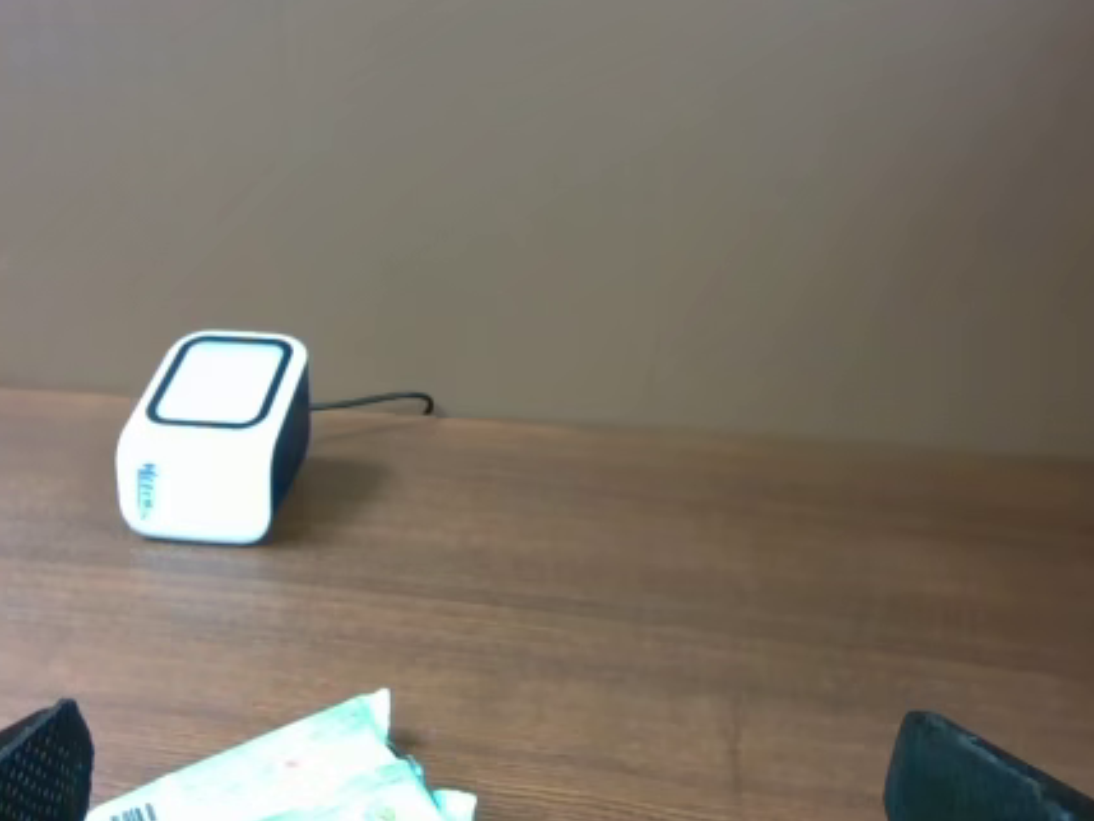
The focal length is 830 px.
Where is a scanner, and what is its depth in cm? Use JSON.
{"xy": [212, 437], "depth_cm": 45.3}
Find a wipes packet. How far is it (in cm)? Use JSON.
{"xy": [269, 812], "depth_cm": 26.6}
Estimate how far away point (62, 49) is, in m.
0.562
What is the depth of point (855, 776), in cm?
32.5
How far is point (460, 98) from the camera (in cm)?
54.6
